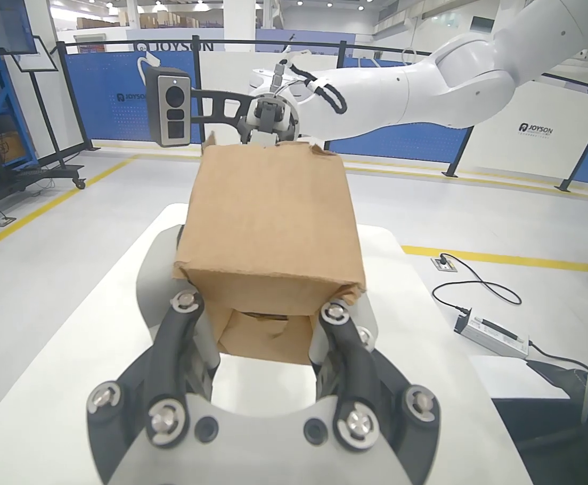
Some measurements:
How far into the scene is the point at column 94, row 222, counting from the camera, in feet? About 5.2 feet.
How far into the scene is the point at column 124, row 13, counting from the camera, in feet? About 12.0 feet.
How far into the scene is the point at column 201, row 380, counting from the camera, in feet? About 0.3 feet.
